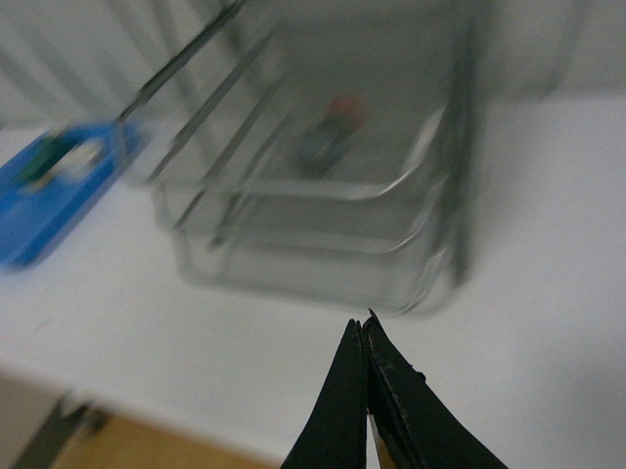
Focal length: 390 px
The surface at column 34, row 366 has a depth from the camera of 41.9 cm.
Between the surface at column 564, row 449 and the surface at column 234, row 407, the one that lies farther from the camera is the surface at column 234, row 407.
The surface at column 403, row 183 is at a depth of 22.7 cm.
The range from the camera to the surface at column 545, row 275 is 33.7 cm.
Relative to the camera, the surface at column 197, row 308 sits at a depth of 41.0 cm.
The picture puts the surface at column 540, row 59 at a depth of 43.7 cm.
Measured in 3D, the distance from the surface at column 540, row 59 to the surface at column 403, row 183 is 34.0 cm.
